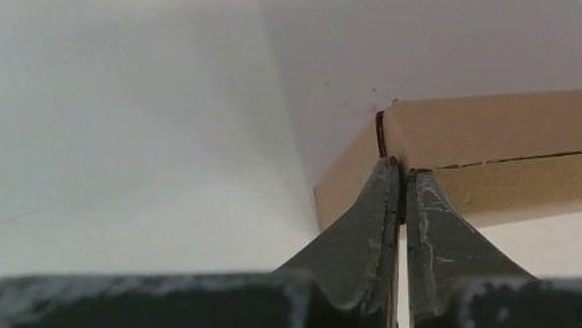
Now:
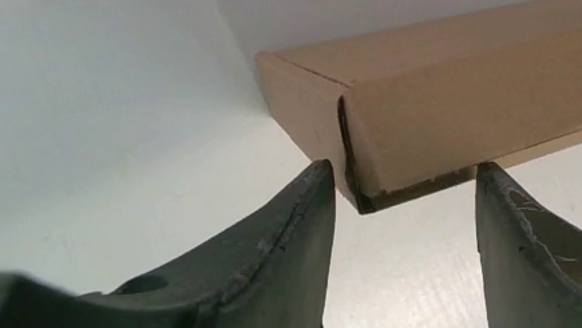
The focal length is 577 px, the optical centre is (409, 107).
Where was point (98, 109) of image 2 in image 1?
[170, 208]
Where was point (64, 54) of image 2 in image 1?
[149, 154]
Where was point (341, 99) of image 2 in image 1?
moved
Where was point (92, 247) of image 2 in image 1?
out of view
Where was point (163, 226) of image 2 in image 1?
out of view
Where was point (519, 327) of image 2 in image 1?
on the gripper
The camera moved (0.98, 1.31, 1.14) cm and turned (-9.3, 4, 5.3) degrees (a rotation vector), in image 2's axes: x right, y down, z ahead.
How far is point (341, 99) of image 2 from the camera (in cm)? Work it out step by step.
Match in image 1: it moved, so can't triangulate
Estimated depth ≈ 14.7 cm
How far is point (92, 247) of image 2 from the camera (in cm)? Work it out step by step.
Match in image 1: out of view, so can't triangulate
Estimated depth ≈ 23.4 cm
